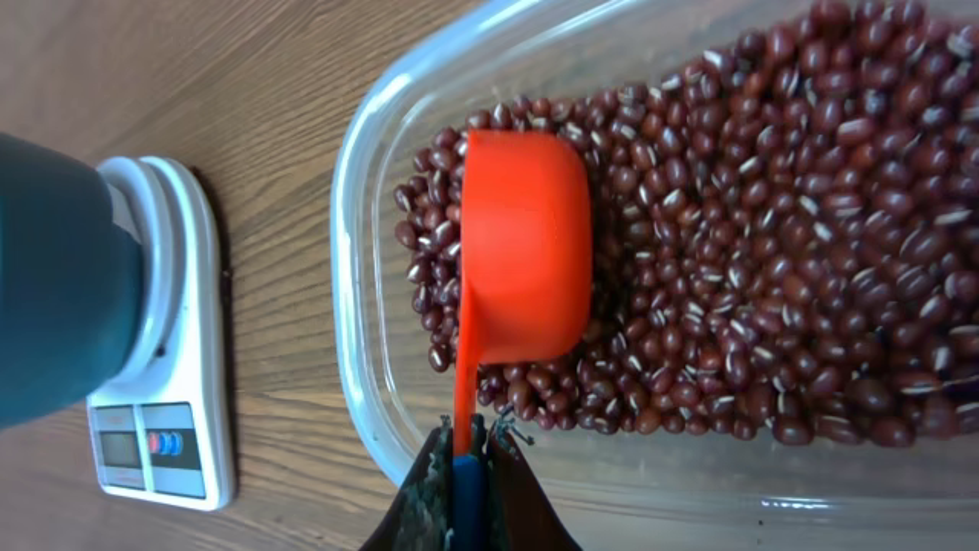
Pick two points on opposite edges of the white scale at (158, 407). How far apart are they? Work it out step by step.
Physical size ≈ 21.2 cm
Edges: (143, 158), (164, 503)
Apparent size = √((164 - 143)² + (503 - 158)²) = 346 px
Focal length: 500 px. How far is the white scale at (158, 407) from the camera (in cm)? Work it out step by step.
Distance from the camera = focal length × physical size / apparent size = 500 × 21.2 / 346 = 30.6 cm
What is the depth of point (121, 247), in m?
0.26
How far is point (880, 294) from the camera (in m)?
0.10
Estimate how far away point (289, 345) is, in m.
0.27
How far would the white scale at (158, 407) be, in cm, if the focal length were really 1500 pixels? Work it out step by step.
Distance from the camera = focal length × physical size / apparent size = 1500 × 21.2 / 346 = 91.9 cm
